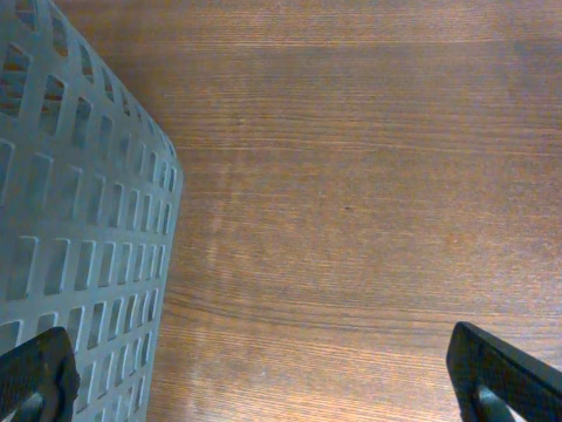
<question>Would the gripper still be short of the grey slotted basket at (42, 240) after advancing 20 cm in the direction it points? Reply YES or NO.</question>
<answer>NO</answer>
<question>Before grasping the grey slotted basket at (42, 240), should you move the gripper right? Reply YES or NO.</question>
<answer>NO</answer>
